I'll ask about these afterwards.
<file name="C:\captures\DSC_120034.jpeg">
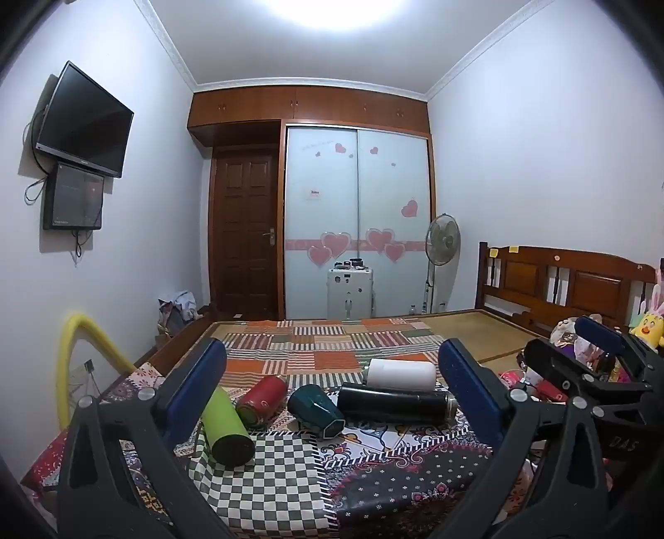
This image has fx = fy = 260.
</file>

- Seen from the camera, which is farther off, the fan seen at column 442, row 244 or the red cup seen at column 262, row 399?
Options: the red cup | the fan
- the fan
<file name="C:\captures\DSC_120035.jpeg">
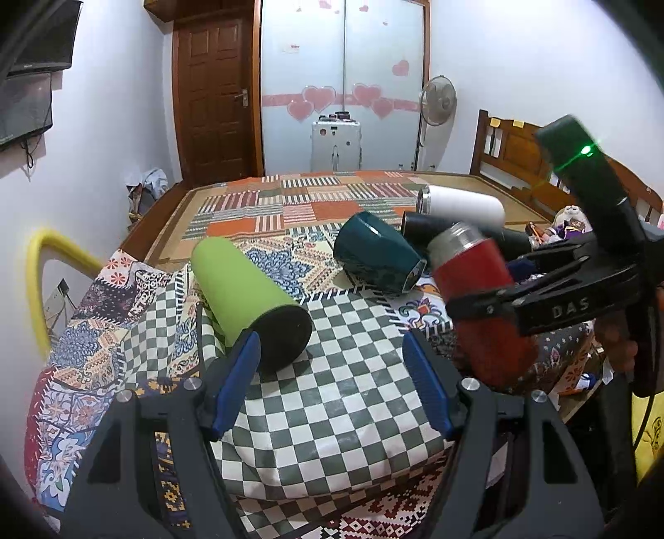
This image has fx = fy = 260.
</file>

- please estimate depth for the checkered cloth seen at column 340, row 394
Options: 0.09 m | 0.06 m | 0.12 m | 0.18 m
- 0.18 m
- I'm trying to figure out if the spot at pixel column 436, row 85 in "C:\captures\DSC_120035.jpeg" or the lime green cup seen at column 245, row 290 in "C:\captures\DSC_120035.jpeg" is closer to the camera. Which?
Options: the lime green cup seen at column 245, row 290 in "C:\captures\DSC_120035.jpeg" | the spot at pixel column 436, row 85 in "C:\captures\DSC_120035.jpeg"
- the lime green cup seen at column 245, row 290 in "C:\captures\DSC_120035.jpeg"
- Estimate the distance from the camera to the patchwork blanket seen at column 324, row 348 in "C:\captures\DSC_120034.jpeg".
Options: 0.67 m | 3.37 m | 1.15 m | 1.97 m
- 1.15 m
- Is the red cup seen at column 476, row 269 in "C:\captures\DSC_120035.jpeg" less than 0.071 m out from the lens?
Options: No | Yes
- No
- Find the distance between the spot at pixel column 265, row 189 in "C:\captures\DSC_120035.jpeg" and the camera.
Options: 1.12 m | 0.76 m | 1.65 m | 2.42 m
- 1.12 m
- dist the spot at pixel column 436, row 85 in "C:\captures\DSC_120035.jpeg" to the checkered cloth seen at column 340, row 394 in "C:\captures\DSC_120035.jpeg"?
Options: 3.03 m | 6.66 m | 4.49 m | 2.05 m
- 2.05 m
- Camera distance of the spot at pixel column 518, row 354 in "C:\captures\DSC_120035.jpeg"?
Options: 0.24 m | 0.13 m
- 0.13 m
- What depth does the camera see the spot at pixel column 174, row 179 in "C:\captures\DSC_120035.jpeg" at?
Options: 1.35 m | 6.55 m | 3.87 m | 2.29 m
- 2.29 m
